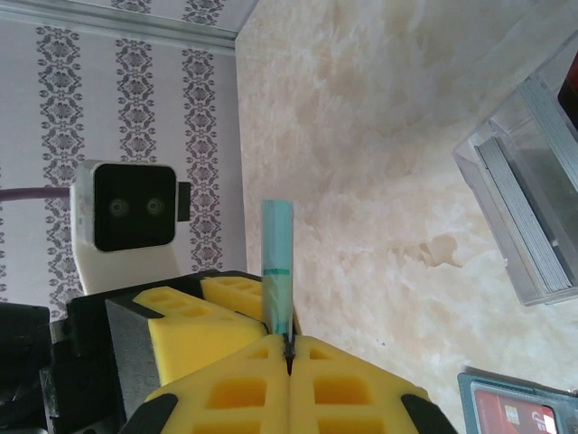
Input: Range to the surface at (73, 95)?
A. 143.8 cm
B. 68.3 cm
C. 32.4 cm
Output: B
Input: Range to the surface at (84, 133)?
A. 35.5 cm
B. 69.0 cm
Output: B
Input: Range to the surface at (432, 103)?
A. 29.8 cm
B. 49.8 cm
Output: A
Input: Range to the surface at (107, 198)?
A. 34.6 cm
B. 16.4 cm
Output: B
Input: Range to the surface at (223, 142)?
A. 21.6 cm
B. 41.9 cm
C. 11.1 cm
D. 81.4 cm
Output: D
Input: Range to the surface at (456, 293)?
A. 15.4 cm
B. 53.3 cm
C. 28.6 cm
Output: C
